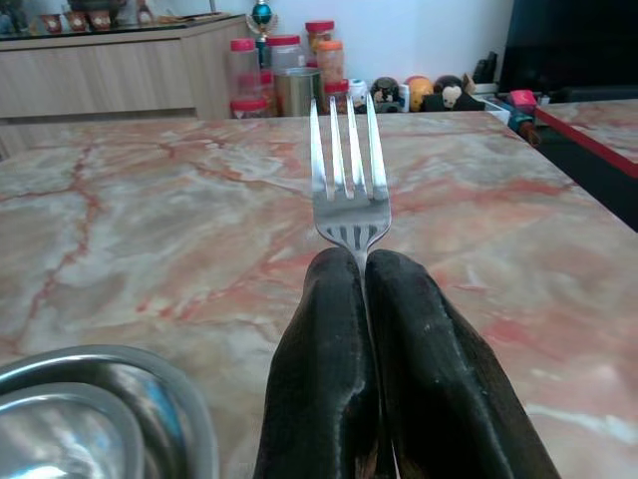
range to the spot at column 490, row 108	1.121 m
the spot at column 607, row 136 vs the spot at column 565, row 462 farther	the spot at column 607, row 136
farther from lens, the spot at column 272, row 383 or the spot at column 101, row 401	the spot at column 101, row 401
